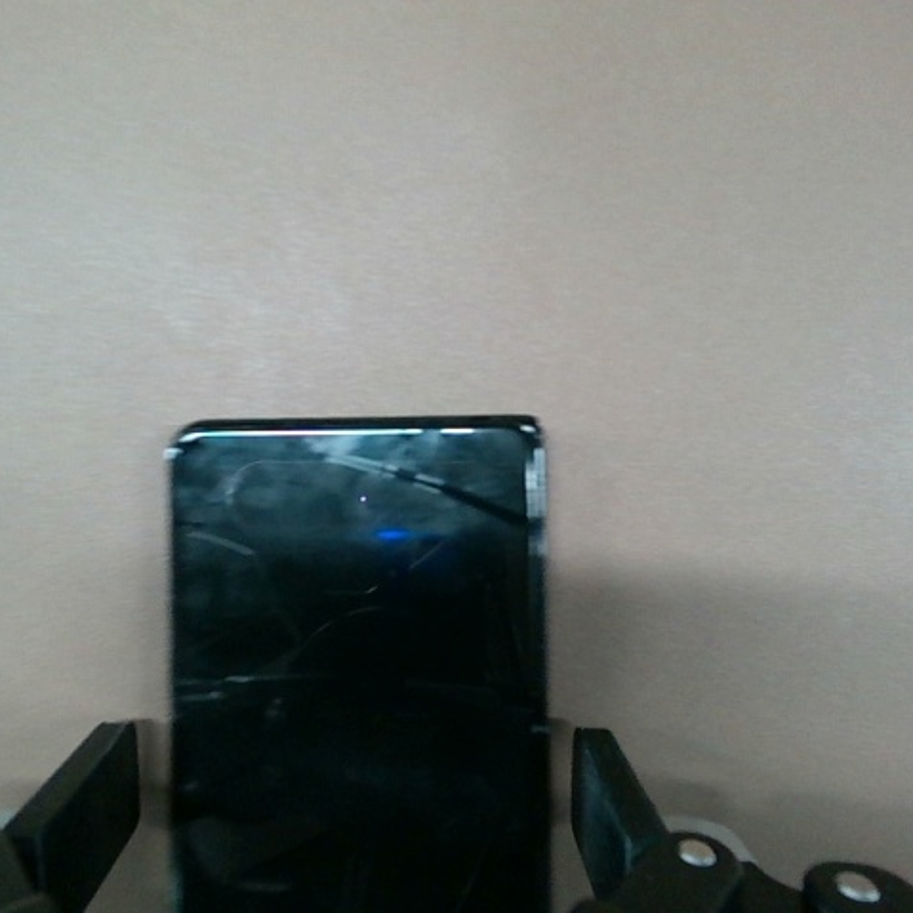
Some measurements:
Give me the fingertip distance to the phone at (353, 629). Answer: Roughly 36 millimeters.
